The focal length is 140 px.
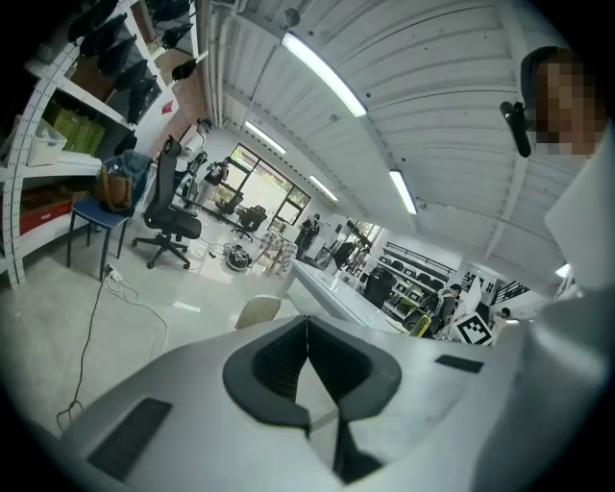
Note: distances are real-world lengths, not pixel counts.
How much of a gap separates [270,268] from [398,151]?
126.69 inches

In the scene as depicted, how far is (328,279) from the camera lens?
955 mm

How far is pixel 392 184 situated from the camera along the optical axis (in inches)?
112.26

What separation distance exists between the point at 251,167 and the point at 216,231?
2.863m

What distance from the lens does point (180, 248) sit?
5.080ft

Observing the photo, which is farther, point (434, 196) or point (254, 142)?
point (254, 142)

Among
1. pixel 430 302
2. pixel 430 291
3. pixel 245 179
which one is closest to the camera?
pixel 430 302

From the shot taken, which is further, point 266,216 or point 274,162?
point 274,162

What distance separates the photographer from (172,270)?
45.53 inches

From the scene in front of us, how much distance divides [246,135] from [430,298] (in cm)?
625.5

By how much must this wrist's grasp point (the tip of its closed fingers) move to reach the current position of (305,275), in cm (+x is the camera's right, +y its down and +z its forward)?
(-1.6, 10.9, 67.7)

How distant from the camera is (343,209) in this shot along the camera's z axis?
533.6cm

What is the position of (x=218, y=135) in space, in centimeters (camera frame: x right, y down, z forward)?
(-278.3, -351.6, 353.9)

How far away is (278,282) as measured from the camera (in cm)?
260.9

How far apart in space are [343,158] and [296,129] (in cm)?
129.0

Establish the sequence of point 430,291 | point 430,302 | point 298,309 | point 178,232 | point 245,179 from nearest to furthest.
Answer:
point 298,309, point 178,232, point 430,302, point 430,291, point 245,179

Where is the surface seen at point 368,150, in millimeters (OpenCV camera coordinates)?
(1175, -1813, 2356)

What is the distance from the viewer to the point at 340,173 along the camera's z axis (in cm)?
375.0

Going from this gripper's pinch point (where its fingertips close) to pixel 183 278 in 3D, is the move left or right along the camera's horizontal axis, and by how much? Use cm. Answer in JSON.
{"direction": "left", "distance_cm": 124.7}

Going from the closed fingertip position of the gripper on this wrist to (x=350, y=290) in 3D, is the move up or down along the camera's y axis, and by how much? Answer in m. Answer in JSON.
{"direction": "down", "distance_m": 0.274}

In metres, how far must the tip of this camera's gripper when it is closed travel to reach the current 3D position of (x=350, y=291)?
0.969

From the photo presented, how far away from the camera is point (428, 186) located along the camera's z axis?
217.2cm

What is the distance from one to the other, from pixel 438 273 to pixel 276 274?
370.5cm

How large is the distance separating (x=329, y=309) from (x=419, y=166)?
2.763 meters

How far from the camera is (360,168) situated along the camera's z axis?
303.9 cm

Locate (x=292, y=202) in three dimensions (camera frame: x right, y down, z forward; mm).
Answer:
(-543, -1695, 5522)

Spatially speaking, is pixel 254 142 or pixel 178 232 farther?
pixel 254 142
